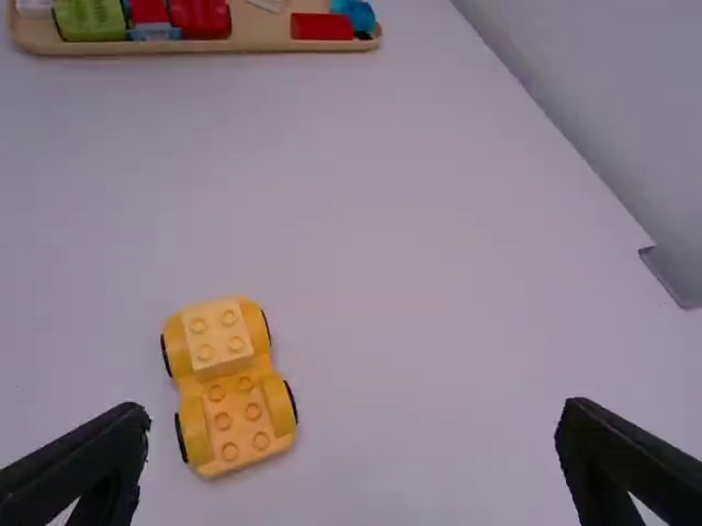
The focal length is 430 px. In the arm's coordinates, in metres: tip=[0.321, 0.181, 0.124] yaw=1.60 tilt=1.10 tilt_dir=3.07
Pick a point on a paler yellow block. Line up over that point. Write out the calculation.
Paler yellow block: pixel (237, 415)
Spot straight below the gripper: (296, 517)
Error right in the picture ≈ -0.037 m
Error up in the picture ≈ 0.045 m
Picture right, in the arm's axes = (cos(yaw), sin(yaw)) = (cos(1.60), sin(1.60)) = (-0.029, 1.000)
Picture up, in the arm's axes = (-sin(yaw), cos(yaw)) = (-1.000, -0.029)
Move = error right · picture right + error up · picture up = -0.037 · (-0.029, 1.000) + 0.045 · (-1.000, -0.029) = (-0.044, -0.038) m
New position = tip + move = (0.321, 0.181) + (-0.044, -0.038) = (0.277, 0.143) m
Length of the move = √((-0.044)² + (-0.038)²) = 0.058 m
Lined up to begin with (within 0.02 m)? 0.058 ≥ 0.02, so no
